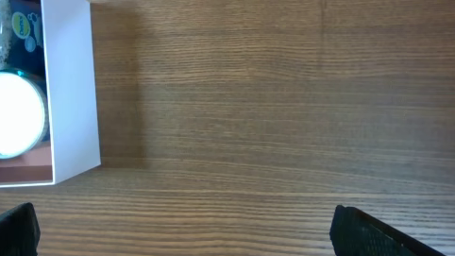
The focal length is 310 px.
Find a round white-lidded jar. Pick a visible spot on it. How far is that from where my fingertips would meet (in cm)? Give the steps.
Where the fingertips would meet: pixel (191, 219), depth ≈ 9.5 cm
Round white-lidded jar: pixel (5, 103), depth ≈ 28.3 cm
Ahead = object depth - fingertip depth = 28.3 - 9.5 = 18.8 cm
Right of the fingertips ≈ -17.4 cm
Down from the fingertips ≈ -3.8 cm
Distance = sqrt(ahead^2 + right^2 + down^2) = sqrt(18.8^2 + (-17.4)^2 + (-3.8)^2) = 25.9 cm
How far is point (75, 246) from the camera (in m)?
0.361
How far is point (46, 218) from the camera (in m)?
0.366
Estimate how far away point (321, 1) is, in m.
0.319
